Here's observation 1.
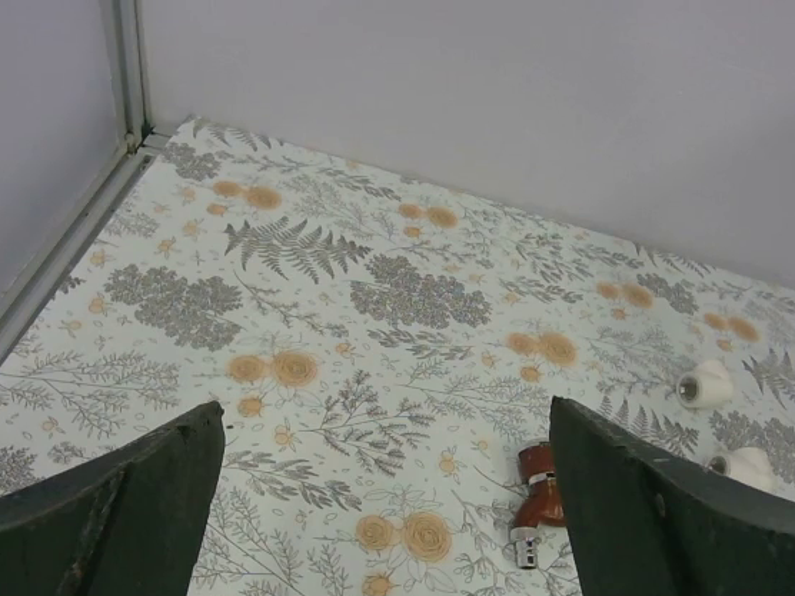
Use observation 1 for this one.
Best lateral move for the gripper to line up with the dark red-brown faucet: right.
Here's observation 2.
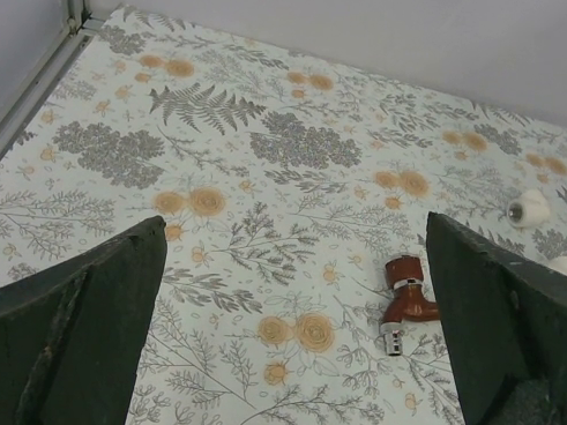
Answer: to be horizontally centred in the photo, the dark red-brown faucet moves left.
